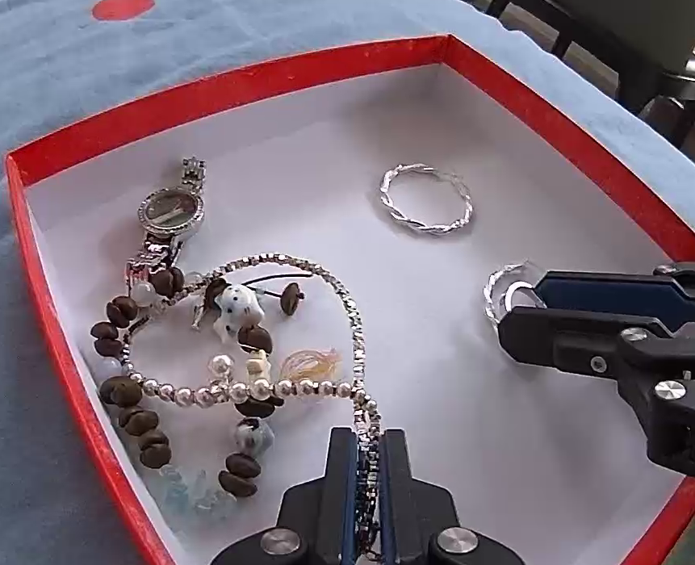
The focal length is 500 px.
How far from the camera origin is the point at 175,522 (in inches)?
4.31

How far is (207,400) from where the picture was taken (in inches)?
4.96

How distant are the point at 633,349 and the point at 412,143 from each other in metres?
0.142

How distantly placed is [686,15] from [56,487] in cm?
99.3

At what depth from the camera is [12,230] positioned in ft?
0.493

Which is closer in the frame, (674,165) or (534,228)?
(534,228)

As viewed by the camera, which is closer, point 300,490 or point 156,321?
point 300,490

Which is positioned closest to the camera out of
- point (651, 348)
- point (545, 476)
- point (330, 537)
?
point (330, 537)

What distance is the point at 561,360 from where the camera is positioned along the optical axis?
0.429 ft

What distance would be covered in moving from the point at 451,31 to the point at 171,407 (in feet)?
1.003

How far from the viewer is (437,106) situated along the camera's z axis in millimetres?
236

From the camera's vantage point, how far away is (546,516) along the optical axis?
12.6 centimetres

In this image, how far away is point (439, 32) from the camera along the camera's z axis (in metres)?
0.305

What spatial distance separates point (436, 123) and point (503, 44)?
0.169 metres

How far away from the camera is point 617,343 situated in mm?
115

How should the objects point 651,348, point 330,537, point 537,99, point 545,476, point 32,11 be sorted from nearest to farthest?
point 330,537, point 651,348, point 545,476, point 537,99, point 32,11

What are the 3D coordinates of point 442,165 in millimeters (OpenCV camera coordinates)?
(42, -52, 212)

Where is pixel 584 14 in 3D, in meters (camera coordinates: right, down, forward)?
(0.445, -0.522, 0.776)

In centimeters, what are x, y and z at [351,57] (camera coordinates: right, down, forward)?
(0.1, -9.7, 19.9)

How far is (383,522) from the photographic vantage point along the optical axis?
8.3 centimetres

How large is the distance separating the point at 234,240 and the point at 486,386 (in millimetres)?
97

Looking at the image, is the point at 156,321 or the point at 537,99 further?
the point at 537,99

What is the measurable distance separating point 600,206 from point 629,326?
0.293 feet
